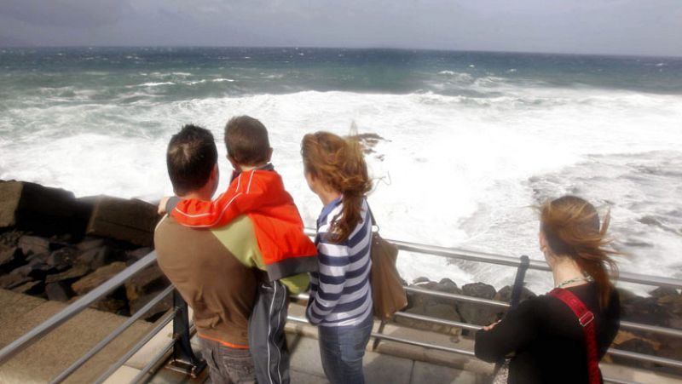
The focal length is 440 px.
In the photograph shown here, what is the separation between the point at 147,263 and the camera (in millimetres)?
2312

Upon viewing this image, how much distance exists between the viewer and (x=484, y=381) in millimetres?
2879

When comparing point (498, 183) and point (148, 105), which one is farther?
point (148, 105)

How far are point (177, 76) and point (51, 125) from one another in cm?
2458

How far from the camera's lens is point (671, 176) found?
502 inches

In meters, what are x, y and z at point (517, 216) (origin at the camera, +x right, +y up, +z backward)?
(3.99, -0.56, -9.89)

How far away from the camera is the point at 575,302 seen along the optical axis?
1.44 metres

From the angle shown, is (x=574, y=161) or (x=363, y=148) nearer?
(x=363, y=148)

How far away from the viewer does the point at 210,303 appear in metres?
1.77

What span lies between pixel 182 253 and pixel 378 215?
867 centimetres

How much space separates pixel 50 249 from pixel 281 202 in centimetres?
820

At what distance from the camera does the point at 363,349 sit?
6.66ft

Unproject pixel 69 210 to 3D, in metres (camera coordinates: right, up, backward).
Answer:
(-5.74, -0.40, -9.23)

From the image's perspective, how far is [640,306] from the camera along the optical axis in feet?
20.7

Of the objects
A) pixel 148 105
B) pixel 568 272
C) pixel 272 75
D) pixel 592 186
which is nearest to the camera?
pixel 568 272

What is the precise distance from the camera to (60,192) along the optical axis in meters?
9.17

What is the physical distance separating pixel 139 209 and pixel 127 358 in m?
6.70

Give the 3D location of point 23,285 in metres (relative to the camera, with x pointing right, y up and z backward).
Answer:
(-4.84, -1.43, -6.66)

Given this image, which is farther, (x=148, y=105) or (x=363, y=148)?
(x=148, y=105)

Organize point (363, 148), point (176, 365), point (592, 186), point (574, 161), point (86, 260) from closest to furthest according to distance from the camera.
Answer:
point (363, 148) < point (176, 365) < point (86, 260) < point (592, 186) < point (574, 161)

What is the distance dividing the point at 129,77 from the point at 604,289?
45.1m

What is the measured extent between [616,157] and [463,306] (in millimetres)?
11917

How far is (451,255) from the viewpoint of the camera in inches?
98.2
